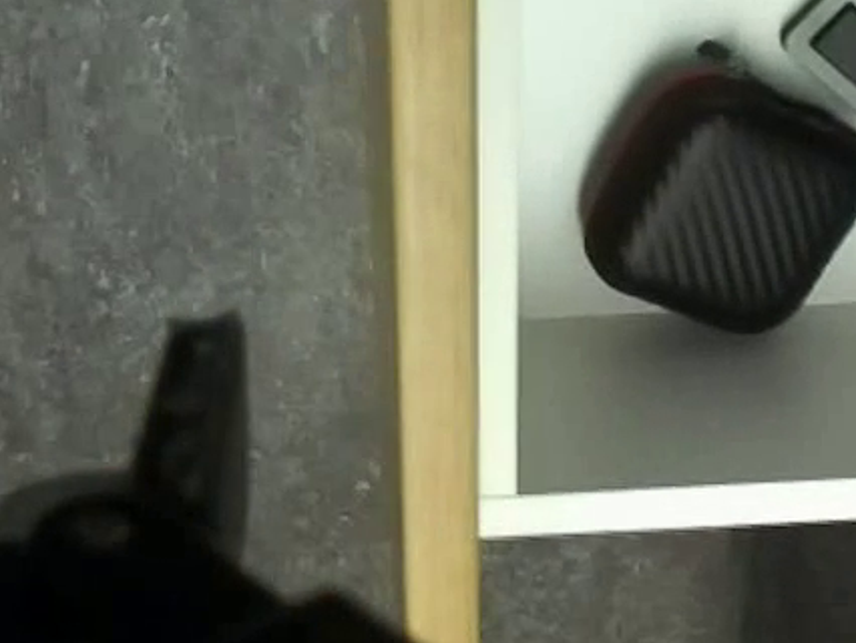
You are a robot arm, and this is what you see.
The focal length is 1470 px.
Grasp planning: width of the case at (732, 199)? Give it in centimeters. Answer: 7.4cm
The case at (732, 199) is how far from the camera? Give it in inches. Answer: 16.3in
